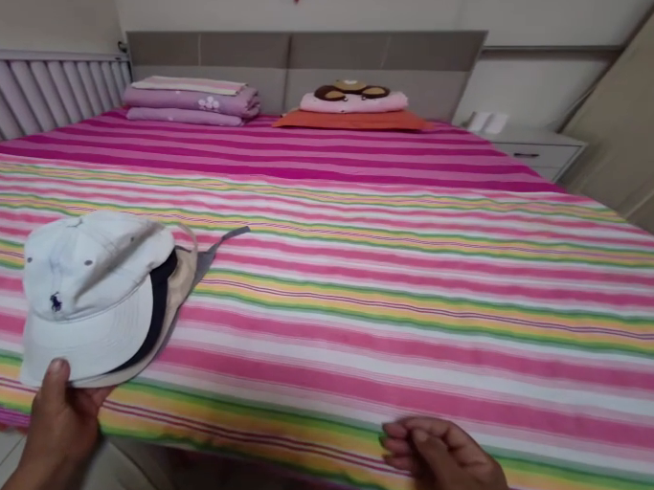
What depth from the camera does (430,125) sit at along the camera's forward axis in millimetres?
1596

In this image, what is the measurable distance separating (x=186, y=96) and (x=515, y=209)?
1484 millimetres

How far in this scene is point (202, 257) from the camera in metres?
0.518

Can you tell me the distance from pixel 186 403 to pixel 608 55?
265.8 centimetres

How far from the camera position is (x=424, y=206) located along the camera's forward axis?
816mm

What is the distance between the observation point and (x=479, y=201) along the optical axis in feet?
2.880

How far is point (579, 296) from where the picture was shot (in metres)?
0.608

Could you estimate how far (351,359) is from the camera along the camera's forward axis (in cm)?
41.2

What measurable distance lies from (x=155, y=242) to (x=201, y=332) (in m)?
0.174

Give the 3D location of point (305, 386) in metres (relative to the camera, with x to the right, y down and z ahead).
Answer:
(-0.030, 0.212, 0.373)

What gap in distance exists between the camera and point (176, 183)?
74.5 centimetres

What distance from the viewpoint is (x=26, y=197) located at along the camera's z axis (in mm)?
584

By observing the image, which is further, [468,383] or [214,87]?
[214,87]

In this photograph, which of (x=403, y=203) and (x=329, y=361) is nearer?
(x=329, y=361)

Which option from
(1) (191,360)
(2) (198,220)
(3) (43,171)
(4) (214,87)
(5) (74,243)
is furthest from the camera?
(4) (214,87)

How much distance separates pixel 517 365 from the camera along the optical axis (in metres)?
0.462

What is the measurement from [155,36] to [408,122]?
158.3 cm

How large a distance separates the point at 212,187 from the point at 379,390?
654 millimetres

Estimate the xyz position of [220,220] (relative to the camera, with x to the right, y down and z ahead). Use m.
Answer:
(-0.233, -0.071, 0.627)

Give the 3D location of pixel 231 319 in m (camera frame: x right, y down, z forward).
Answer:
(-0.138, 0.140, 0.427)

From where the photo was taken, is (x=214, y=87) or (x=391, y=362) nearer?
(x=391, y=362)

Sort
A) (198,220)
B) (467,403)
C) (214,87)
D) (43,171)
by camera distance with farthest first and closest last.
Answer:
(214,87) → (43,171) → (198,220) → (467,403)

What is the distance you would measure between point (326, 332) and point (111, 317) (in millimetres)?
274
